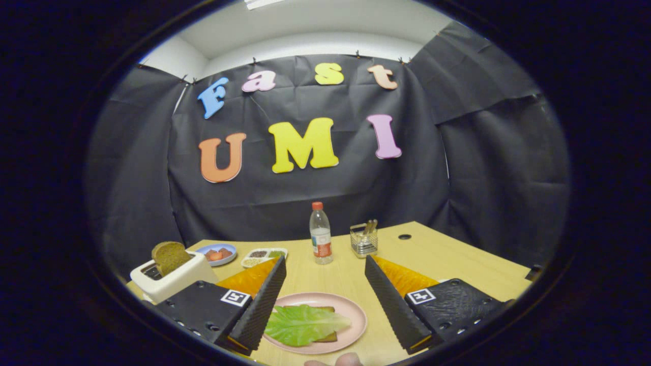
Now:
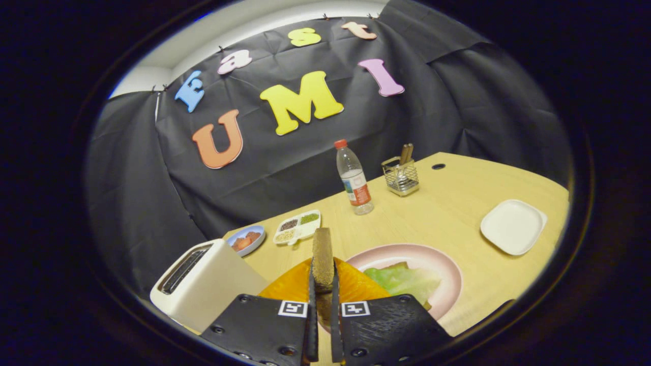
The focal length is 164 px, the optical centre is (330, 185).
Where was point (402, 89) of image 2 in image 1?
[399, 153]
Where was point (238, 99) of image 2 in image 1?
[250, 124]
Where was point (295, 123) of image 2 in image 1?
[291, 166]
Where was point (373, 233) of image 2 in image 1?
[320, 282]
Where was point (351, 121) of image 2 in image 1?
[341, 176]
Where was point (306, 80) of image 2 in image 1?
[314, 125]
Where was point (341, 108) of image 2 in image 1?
[336, 161]
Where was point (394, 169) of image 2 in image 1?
[358, 235]
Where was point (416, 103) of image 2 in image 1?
[409, 168]
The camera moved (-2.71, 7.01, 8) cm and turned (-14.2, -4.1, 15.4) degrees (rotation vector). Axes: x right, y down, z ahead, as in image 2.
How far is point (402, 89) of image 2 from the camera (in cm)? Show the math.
In image 1: (399, 153)
Lens distortion: too large to triangulate
Estimated depth: about 70.8 cm
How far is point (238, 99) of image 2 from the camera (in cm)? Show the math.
In image 1: (250, 124)
Lens distortion: too large to triangulate
Estimated depth: about 64.9 cm
